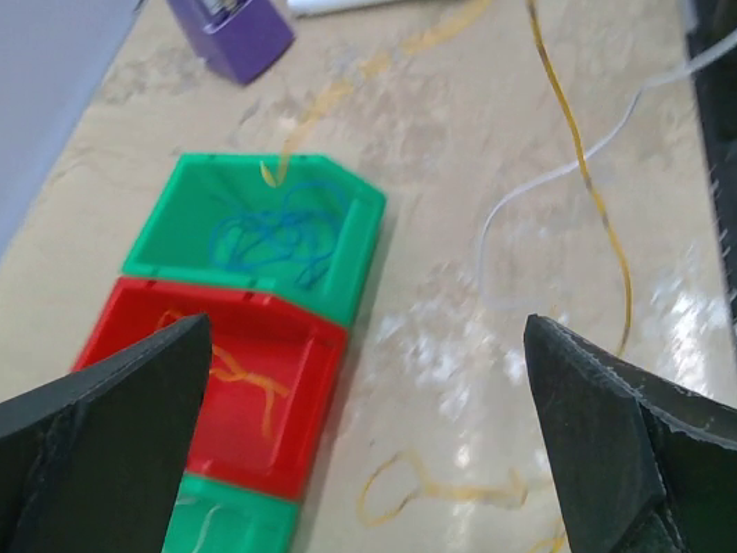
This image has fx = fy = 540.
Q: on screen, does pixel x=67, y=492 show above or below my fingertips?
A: below
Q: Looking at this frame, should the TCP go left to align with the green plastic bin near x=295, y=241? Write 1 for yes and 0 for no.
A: 1
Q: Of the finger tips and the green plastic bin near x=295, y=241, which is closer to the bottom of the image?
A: the finger tips
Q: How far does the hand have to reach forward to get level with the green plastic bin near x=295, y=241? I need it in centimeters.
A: 24.6 cm
